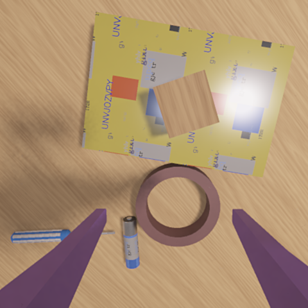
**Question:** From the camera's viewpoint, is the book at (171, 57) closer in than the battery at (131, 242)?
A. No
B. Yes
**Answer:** B

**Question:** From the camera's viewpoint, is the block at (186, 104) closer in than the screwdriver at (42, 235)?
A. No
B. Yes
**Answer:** B

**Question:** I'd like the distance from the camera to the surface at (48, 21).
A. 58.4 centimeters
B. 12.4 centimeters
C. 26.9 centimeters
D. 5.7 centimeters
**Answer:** C

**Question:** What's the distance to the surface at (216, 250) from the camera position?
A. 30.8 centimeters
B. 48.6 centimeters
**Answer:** A

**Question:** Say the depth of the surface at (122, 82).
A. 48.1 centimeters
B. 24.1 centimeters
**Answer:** B

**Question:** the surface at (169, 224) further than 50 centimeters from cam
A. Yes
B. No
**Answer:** B

